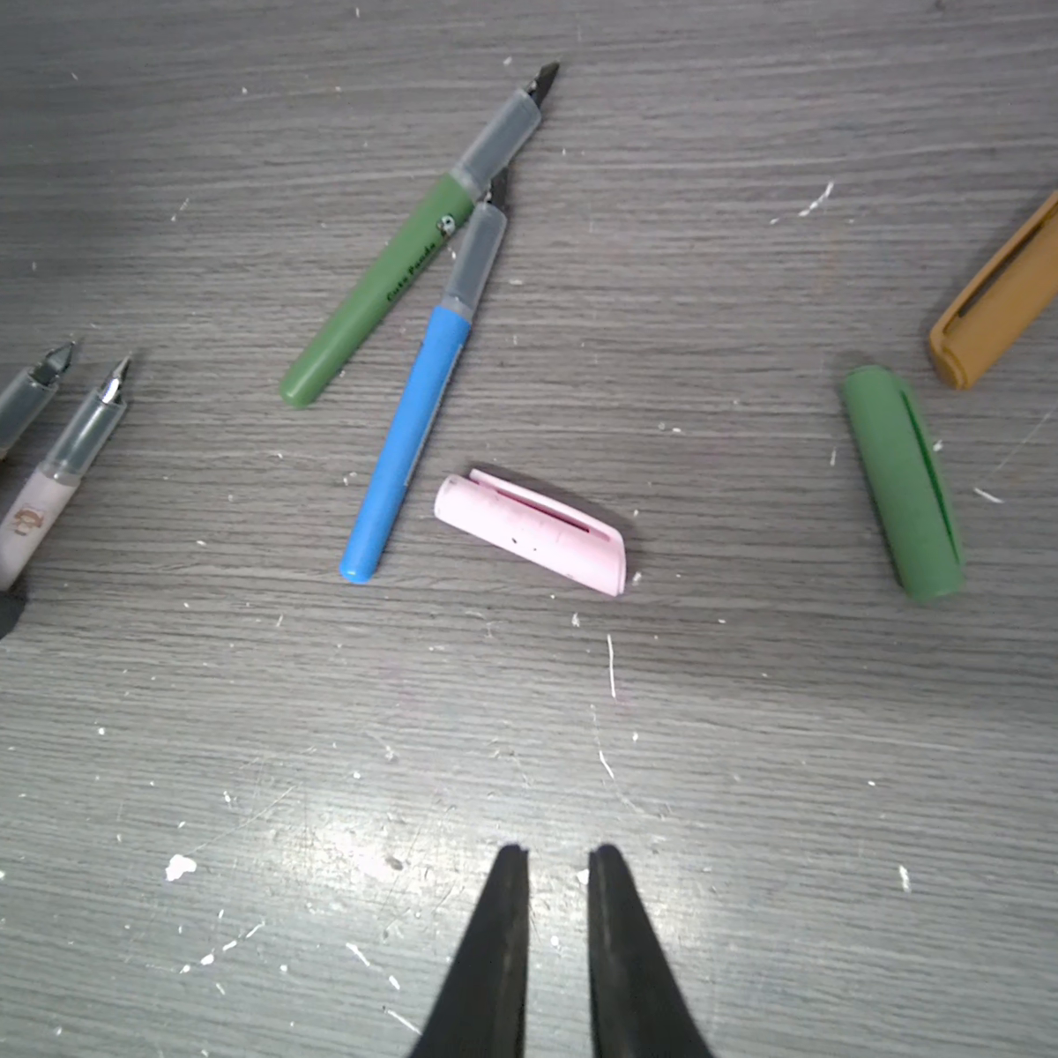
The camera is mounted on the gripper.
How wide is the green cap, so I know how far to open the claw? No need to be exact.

2 centimeters

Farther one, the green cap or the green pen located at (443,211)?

the green pen

